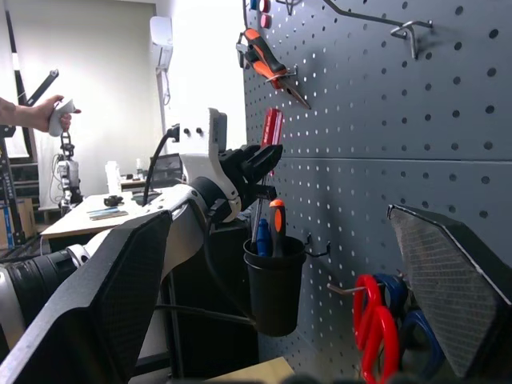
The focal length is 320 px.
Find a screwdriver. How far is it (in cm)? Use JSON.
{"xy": [278, 214], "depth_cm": 42.0}
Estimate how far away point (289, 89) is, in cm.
43.0
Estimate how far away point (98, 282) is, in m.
0.065
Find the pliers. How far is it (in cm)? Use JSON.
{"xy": [258, 55], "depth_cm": 45.1}
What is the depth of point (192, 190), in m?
0.300
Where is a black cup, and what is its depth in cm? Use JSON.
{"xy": [274, 278], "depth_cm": 38.9}
